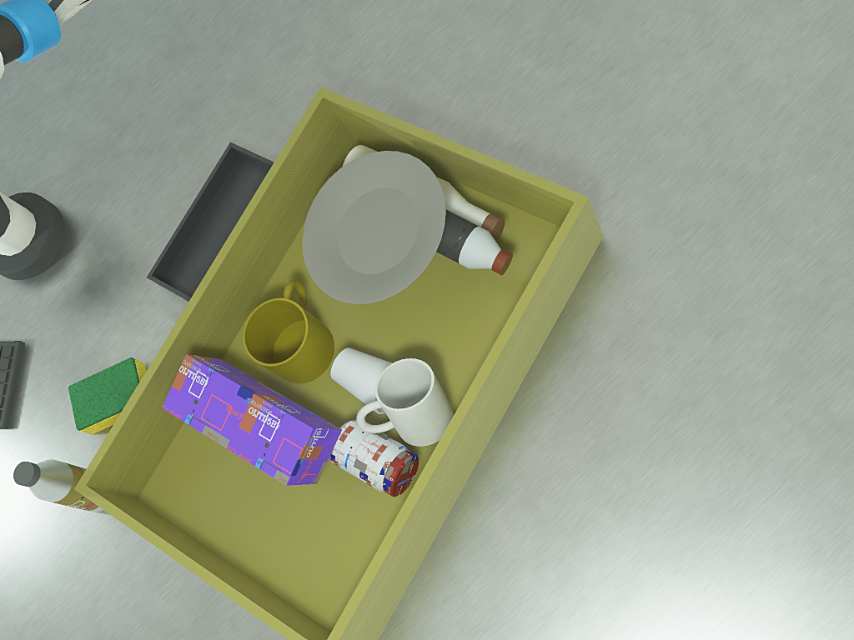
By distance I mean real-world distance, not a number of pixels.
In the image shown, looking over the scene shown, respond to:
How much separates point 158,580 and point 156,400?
0.772 ft

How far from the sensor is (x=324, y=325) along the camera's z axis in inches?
53.82

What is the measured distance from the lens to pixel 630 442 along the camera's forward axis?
1216mm

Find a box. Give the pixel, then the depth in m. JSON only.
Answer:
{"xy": [252, 420], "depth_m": 1.225}

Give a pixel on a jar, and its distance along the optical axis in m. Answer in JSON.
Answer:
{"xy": [374, 459], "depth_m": 1.236}

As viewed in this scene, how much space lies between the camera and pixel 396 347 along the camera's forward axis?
4.402ft

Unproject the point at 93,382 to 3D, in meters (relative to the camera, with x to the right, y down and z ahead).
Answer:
(-0.459, 0.086, 1.431)

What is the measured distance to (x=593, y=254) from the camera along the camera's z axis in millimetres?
1303

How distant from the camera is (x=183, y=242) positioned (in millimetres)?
1488

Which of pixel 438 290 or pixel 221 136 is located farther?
pixel 221 136

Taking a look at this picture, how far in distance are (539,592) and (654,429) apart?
0.758ft

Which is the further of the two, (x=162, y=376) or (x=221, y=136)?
(x=221, y=136)

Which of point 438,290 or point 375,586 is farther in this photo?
point 438,290

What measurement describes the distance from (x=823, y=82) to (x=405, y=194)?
53.4cm

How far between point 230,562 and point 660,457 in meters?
0.553

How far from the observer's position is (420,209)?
127.5 cm

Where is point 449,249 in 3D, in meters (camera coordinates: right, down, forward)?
(0.028, -0.087, 1.276)

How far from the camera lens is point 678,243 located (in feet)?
4.178

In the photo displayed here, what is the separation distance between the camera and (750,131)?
1.290 metres
